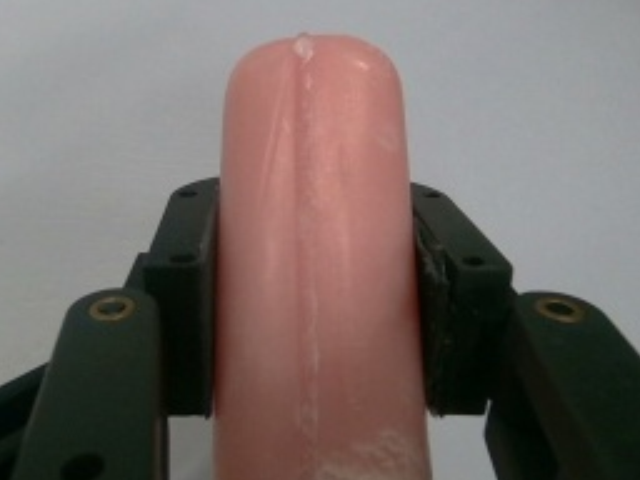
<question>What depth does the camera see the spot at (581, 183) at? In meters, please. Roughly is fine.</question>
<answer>0.21</answer>
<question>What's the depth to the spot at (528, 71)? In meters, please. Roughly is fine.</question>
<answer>0.22</answer>
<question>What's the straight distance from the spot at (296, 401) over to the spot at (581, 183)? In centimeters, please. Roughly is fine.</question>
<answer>17</answer>
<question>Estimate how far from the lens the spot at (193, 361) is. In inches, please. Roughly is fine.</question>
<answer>3</answer>
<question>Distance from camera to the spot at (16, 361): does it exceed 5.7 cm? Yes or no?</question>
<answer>Yes.</answer>
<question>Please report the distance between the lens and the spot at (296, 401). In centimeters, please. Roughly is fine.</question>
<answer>8</answer>
